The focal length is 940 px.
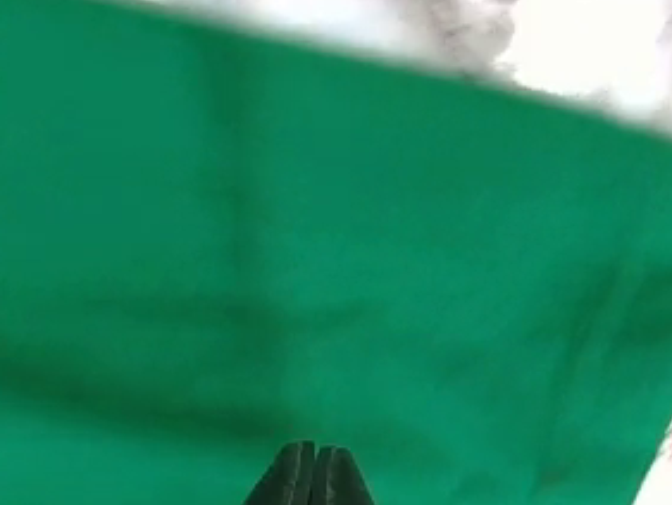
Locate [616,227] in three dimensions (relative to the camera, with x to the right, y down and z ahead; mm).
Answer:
(56, -5, 188)

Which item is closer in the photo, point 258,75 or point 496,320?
point 258,75

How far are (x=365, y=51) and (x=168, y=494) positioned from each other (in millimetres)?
107

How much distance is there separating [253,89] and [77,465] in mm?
93

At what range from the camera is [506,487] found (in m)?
0.214

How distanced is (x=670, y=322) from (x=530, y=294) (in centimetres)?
3.4

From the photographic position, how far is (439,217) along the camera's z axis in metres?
0.185

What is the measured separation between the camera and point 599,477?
217 mm

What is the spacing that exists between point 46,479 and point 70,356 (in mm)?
34

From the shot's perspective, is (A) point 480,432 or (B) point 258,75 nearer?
(B) point 258,75

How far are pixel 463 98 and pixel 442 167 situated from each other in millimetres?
13

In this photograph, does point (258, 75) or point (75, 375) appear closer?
point (258, 75)

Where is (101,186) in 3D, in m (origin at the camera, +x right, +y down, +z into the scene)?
(-0.044, -0.012, 0.179)

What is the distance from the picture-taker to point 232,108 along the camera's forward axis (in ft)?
0.575

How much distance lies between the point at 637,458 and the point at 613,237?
0.060 metres

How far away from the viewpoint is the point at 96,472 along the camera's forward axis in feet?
0.675

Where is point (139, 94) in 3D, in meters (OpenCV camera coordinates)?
(-0.036, -0.028, 0.174)

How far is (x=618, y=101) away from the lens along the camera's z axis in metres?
0.181

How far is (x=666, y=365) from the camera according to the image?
0.670 feet

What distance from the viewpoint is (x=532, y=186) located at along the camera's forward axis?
7.25 inches

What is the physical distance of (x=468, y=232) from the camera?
186 mm
